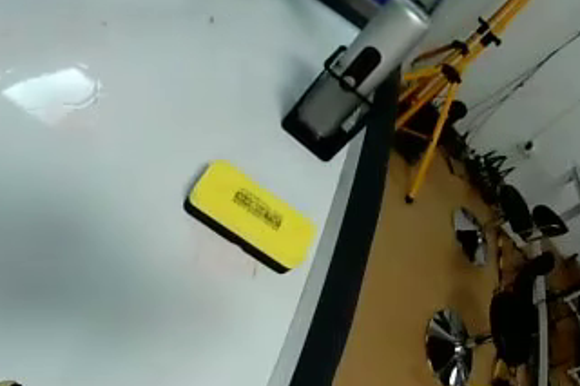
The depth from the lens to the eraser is 32cm.
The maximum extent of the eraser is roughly 11cm.
